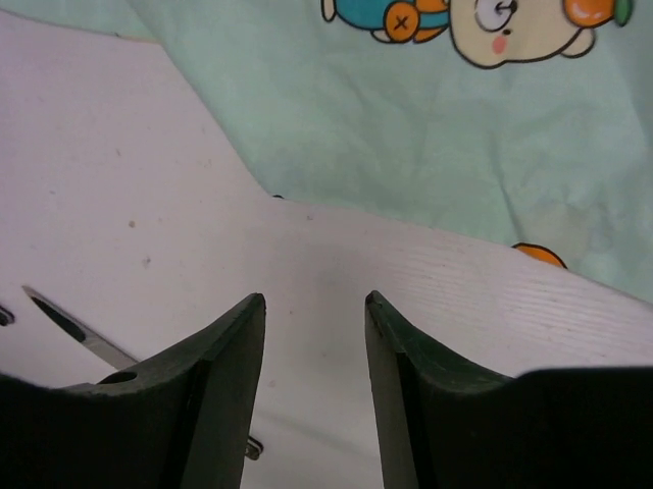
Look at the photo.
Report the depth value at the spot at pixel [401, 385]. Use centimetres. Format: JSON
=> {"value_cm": 6.6}
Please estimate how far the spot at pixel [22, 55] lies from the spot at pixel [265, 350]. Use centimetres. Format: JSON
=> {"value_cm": 24.2}
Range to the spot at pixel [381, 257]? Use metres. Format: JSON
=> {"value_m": 0.216}
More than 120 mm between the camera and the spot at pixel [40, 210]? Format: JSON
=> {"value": true}
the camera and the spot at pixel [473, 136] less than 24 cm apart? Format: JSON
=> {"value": true}
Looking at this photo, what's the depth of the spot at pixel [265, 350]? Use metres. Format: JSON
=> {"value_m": 0.266}
